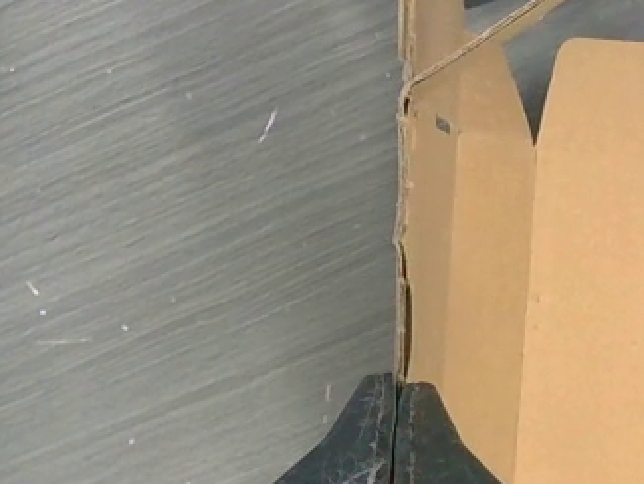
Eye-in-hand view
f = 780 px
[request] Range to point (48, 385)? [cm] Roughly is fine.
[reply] 52 centimeters.
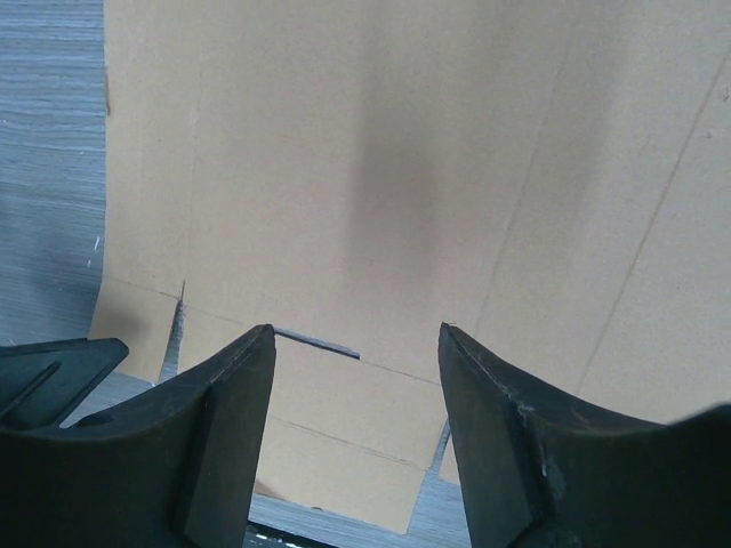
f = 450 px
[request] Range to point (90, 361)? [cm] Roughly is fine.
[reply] 26 centimeters.
